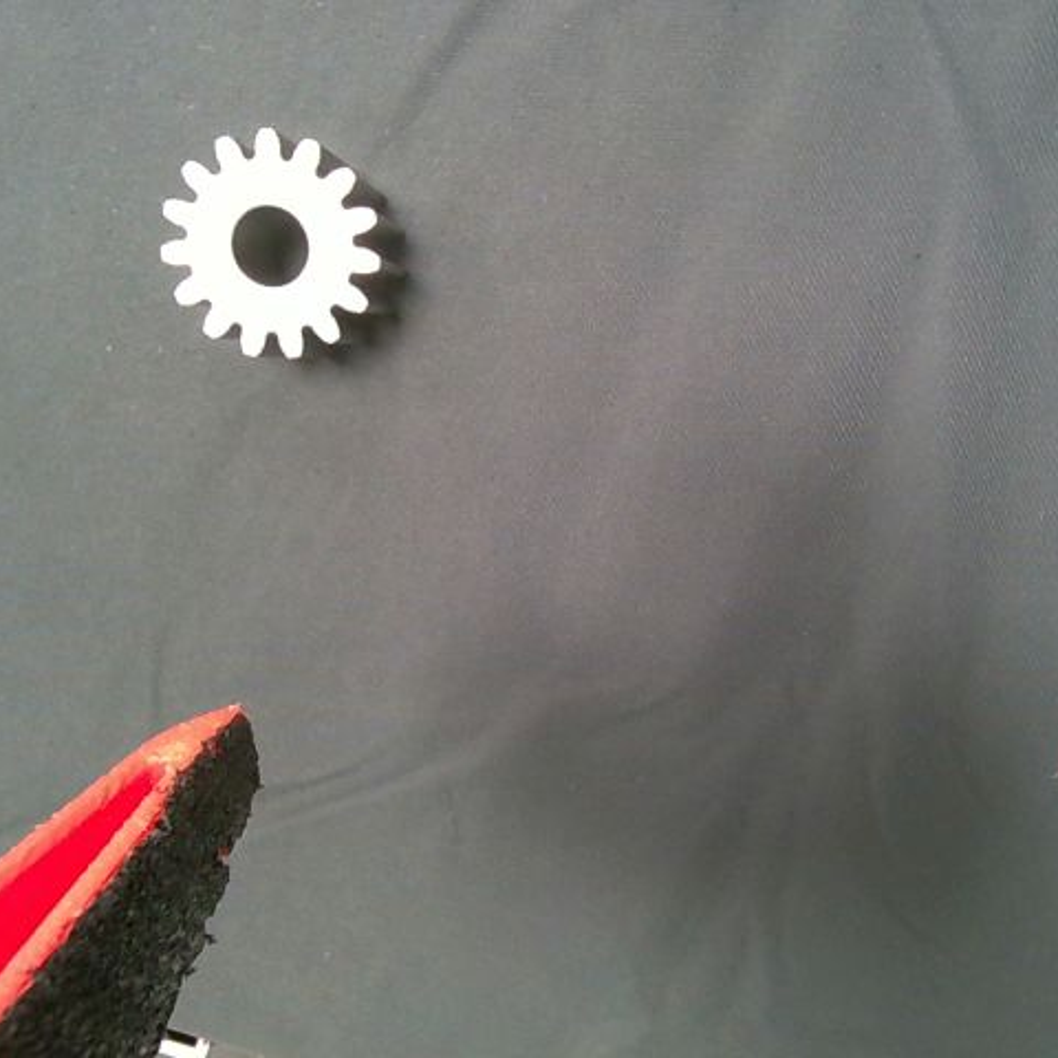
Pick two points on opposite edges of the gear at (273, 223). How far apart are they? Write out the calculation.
Real size ≈ 3.6 cm
Opposite edges: (268, 335), (278, 136)
Apparent size = √((278 - 268)² + (335 - 136)²) = 199 px
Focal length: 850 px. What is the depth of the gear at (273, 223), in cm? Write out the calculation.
Depth = focal length × real size / apparent size = 850 × 3.6 / 199 = 15.4 cm
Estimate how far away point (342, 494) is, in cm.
19.3
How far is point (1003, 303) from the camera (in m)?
0.18
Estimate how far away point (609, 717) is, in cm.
20.6
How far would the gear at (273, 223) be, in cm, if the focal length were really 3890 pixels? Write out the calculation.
Depth = focal length × real size / apparent size = 3890 × 3.6 / 199 = 70.4 cm
